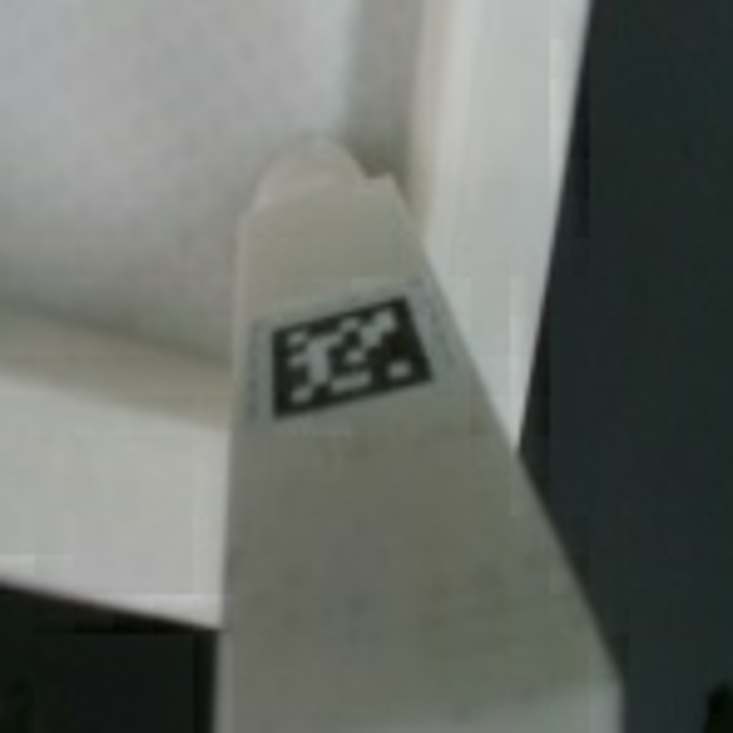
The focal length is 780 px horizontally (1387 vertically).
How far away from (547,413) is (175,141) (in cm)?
10.4

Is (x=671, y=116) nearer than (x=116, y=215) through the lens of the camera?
No

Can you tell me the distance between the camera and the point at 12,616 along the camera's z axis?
19.5 cm

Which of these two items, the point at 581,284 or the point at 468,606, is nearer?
the point at 468,606

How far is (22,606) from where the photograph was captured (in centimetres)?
19.4

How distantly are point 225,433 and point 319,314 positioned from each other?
2.32 inches

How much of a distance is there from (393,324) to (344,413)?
0.72 inches

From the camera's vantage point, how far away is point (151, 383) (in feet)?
0.584

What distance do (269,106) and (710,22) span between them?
0.360 ft

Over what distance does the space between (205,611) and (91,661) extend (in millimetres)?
48

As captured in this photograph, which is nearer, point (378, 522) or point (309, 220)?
point (378, 522)

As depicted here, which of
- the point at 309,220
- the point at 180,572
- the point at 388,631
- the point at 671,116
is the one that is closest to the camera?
the point at 388,631

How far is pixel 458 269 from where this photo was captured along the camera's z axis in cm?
16.8

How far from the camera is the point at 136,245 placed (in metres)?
0.181

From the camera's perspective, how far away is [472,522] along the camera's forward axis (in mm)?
79

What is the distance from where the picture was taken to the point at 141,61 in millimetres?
173

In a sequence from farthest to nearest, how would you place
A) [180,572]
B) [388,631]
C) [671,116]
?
[671,116] → [180,572] → [388,631]

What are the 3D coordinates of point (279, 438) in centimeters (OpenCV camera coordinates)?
(-1.0, 0.5, 9.3)

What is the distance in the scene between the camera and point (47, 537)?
0.163 m

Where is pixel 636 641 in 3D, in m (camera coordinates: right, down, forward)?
(0.076, 0.044, 0.229)

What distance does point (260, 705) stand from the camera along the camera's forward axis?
66 mm

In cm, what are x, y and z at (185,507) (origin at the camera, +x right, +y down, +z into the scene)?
(-3.9, 1.7, 16.8)

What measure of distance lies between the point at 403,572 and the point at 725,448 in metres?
0.175
